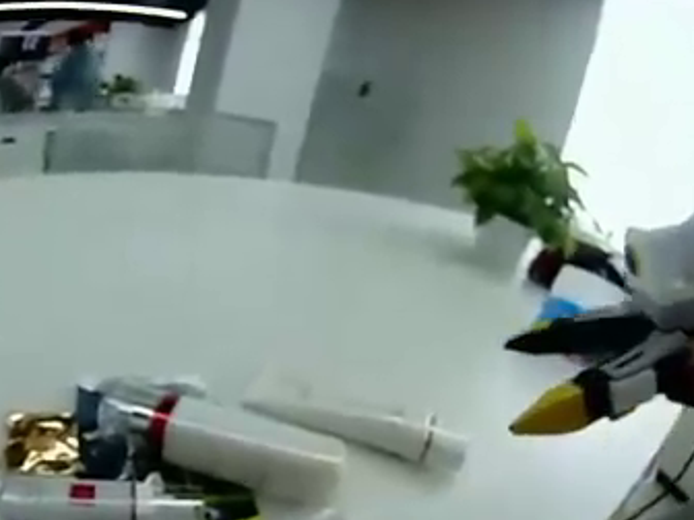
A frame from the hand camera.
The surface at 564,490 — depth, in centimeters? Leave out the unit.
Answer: 34.0
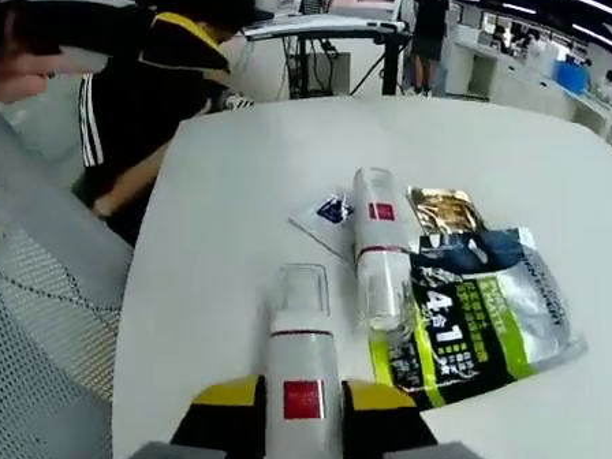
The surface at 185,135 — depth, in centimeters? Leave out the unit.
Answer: 35.7
